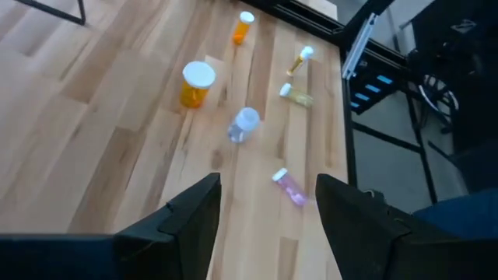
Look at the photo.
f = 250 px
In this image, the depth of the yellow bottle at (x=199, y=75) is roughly 36.5 centimeters.
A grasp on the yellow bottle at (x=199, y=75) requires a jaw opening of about 4.0 centimeters.
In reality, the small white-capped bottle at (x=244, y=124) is 3.1 centimeters wide.
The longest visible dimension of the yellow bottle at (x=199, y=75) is 7.3 centimeters.
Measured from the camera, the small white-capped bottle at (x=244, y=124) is 37.4 centimeters away.
